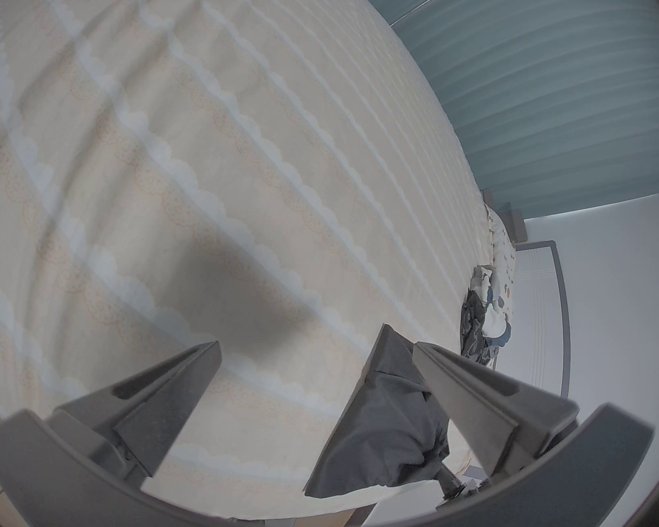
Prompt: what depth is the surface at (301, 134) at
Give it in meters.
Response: Close to 0.19 meters.

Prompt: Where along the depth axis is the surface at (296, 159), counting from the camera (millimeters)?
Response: That's 185 millimeters.

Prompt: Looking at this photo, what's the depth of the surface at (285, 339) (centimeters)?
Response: It's about 17 centimeters away.

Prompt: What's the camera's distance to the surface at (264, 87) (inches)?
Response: The depth is 6 inches.

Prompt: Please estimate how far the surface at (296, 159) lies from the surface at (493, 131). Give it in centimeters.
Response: 157 centimeters or so.

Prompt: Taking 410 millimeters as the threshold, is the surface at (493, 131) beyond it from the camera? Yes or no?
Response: yes

